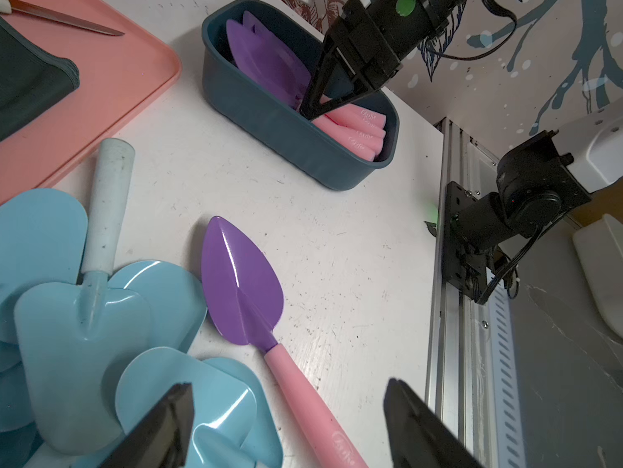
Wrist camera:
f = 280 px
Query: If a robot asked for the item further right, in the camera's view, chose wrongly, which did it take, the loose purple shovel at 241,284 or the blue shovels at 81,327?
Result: the blue shovels
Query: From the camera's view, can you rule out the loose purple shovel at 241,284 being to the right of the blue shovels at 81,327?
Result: no
